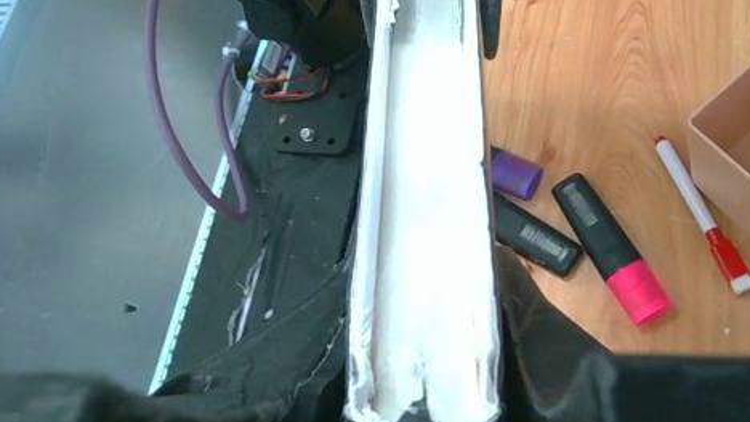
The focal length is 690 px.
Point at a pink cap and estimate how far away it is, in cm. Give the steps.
Position in the image: (637, 289)
Opposite edges: (623, 269), (655, 317)
Size in pixels = √((655 - 623)² + (317 - 269)²) = 58 px
Actual size ≈ 3.3 cm
Depth = focal length × actual size / size in pixels = 690 × 3.3 / 58 = 39.3 cm
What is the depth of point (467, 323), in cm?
7.8
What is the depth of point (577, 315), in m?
0.433
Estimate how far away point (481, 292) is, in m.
0.081
